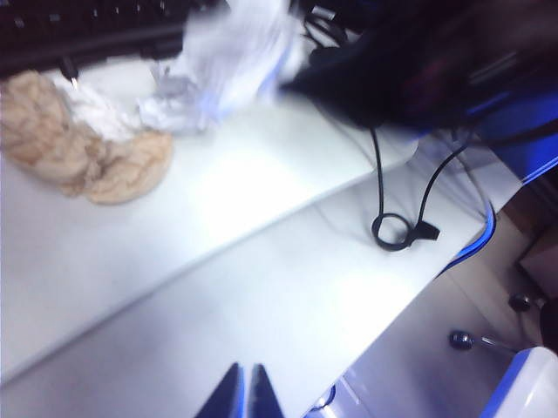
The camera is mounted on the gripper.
distance from camera to the spot at pixel x=281, y=192, in cm? No need to be exact.
34 cm
distance from camera to the spot at pixel x=343, y=401, in cm? No need to be exact.
110 cm
distance from camera to the spot at pixel x=395, y=88, in cm? No need to be exact.
20 cm
distance from camera to the spot at pixel x=505, y=50, in cm? No need to be exact.
17 cm
